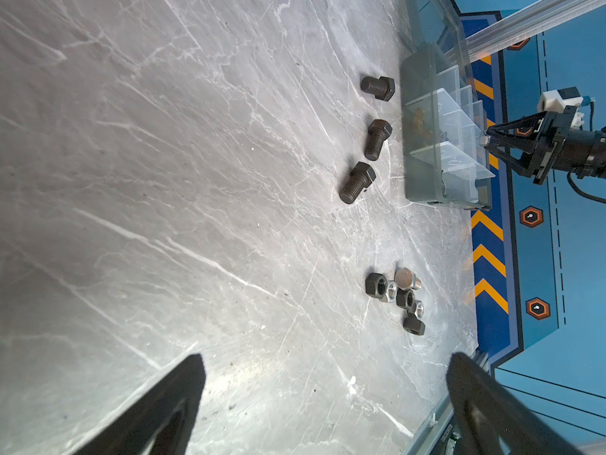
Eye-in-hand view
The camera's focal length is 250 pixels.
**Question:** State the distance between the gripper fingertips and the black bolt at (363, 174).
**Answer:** 0.192 m

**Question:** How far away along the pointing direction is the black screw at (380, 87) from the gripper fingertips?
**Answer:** 0.268 m

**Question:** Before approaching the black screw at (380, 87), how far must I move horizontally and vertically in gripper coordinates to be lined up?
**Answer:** right: 0.065 m; up: 0.086 m

